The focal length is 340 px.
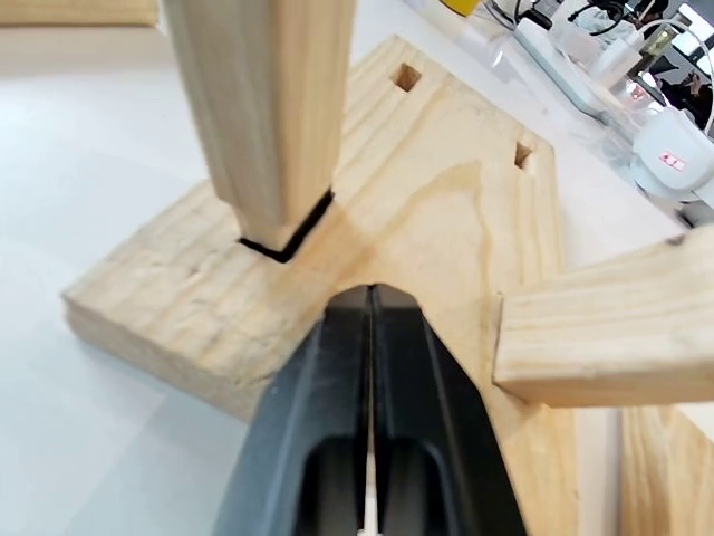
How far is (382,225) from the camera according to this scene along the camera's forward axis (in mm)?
125

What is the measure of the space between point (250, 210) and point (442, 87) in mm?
162

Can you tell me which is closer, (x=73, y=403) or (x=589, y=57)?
(x=73, y=403)

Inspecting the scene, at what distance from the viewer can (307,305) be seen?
9.6 centimetres

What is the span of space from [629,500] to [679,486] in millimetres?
24

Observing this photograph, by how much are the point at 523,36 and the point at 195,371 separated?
67.3 centimetres

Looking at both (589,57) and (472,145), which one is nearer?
(472,145)

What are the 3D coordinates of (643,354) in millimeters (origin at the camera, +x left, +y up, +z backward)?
(-67, -17, -81)

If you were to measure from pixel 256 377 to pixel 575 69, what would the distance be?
0.63 meters

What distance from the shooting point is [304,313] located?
95 millimetres

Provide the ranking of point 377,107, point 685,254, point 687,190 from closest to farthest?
point 685,254, point 377,107, point 687,190

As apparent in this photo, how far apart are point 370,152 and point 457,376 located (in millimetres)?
108

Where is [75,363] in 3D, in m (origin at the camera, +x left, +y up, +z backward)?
(0.073, -0.020, -0.085)

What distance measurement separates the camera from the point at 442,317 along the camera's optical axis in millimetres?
116

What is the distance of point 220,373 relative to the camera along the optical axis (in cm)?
8.2

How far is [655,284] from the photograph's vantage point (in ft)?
0.29

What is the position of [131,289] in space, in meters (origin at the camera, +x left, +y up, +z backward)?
(0.058, -0.001, -0.084)

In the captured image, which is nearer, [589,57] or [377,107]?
[377,107]

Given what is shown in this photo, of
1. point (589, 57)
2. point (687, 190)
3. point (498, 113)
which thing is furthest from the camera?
point (589, 57)

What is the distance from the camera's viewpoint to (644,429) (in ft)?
0.54

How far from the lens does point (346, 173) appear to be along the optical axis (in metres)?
0.13

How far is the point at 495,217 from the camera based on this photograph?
154 mm

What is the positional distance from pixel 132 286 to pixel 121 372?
0.02 m
